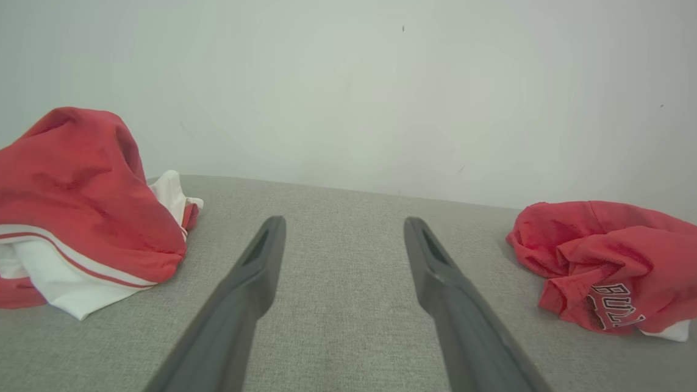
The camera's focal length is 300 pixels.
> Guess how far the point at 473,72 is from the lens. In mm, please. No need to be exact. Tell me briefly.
586 millimetres from the camera.
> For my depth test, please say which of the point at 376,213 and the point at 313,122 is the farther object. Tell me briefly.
The point at 313,122.
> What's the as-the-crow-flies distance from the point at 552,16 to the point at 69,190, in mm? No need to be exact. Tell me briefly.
Roughly 751 millimetres in a straight line.
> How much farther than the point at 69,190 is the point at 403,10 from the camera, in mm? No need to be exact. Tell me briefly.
Just about 331 millimetres.
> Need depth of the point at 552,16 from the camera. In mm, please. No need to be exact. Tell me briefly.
Around 556 millimetres.
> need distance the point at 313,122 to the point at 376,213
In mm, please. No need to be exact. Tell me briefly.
Roughly 288 millimetres in a straight line.
